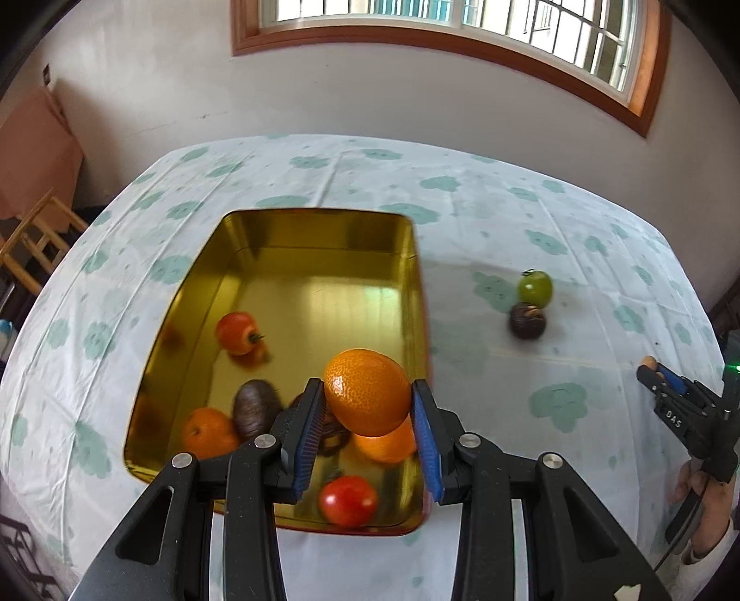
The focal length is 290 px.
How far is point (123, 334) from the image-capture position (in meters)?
0.20

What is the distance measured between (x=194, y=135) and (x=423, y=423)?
1.36m

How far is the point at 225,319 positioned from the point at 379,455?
13.8cm

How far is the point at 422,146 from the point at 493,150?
1.668ft

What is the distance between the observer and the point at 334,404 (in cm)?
11.0

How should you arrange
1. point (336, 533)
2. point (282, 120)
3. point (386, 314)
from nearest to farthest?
1. point (336, 533)
2. point (386, 314)
3. point (282, 120)

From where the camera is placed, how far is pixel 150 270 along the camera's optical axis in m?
0.25

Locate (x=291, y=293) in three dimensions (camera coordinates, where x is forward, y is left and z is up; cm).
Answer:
(23.5, 6.4, 1.7)

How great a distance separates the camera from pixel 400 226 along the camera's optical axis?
23.6cm

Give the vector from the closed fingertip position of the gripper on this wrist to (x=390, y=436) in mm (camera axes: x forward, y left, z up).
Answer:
(11, -12, -30)

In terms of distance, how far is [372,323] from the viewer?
22.2cm

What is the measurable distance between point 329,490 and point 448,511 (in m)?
0.08

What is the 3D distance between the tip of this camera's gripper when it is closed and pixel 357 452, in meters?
0.06

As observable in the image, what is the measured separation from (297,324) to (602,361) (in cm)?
28.9

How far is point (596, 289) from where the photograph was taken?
26.7cm

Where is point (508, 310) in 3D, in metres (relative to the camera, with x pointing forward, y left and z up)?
(0.238, -0.128, 0.003)

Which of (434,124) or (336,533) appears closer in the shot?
(336,533)

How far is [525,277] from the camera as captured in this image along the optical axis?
0.23m

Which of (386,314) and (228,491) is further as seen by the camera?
(386,314)

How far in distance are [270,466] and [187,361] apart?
0.520 ft

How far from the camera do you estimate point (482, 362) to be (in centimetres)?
20.6

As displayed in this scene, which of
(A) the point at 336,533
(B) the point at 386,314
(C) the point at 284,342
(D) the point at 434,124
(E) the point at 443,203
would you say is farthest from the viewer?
(D) the point at 434,124

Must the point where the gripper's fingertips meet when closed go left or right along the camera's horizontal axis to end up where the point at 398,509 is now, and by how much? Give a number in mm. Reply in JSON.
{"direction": "right", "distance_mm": 19}

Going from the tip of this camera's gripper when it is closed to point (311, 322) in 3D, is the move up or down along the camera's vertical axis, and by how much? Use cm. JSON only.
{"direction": "up", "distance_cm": 2.9}

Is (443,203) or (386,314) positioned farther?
(443,203)

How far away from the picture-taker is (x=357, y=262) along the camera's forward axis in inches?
10.21

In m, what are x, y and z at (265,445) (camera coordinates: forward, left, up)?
(0.073, 0.030, -0.038)
